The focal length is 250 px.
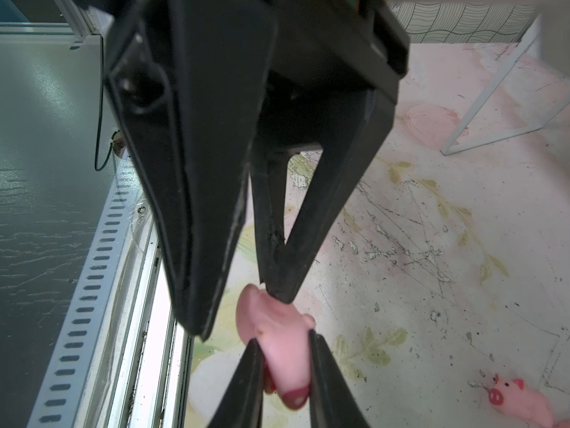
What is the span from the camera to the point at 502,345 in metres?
0.271

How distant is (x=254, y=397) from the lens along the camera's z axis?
6.9cm

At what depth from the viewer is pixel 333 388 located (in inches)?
2.73

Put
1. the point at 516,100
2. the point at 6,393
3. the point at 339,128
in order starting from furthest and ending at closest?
the point at 516,100
the point at 6,393
the point at 339,128

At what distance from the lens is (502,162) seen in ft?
1.293

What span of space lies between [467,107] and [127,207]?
0.588 meters

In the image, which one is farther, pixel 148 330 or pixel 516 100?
pixel 516 100

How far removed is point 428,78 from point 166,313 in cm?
59.1

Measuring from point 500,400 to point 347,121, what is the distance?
29.6 cm

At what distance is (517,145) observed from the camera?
413 mm

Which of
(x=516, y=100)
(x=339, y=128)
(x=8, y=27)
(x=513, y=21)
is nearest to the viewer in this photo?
(x=339, y=128)

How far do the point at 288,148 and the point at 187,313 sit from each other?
0.069 metres

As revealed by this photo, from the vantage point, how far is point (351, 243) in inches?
12.64

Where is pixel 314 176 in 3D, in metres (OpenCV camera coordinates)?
(0.011, -0.013, 0.091)

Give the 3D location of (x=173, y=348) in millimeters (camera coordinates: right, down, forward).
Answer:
(-117, 131, 260)

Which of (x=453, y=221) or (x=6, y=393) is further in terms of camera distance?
(x=453, y=221)

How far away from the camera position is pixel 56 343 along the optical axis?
25.5 centimetres

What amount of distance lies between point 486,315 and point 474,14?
0.632 m

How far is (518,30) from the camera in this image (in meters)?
0.592

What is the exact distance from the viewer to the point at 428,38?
1.952 feet

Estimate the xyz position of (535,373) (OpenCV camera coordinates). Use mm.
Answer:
(258, 153, 260)

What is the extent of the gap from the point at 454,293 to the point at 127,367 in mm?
366

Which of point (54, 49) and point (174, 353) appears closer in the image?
point (174, 353)
